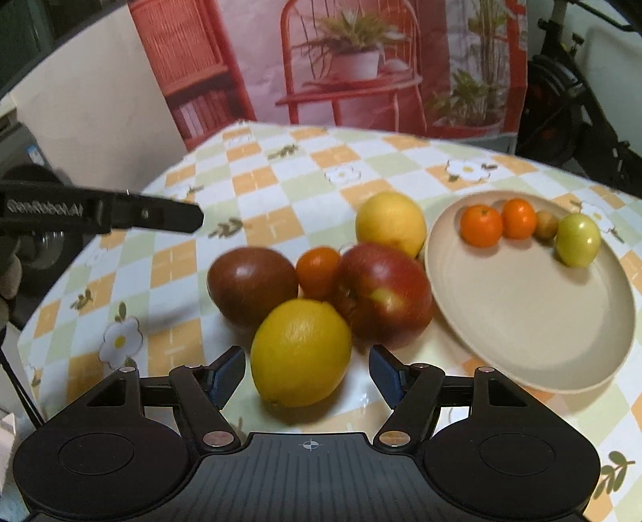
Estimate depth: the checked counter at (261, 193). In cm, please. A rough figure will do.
approx. 34 centimetres
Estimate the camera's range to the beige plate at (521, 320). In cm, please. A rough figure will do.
approx. 18 centimetres
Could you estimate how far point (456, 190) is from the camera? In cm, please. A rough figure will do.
approx. 28 centimetres
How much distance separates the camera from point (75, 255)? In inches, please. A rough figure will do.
approx. 31 inches
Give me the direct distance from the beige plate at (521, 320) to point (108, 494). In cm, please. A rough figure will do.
approx. 24 centimetres
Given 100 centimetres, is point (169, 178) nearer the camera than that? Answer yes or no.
yes
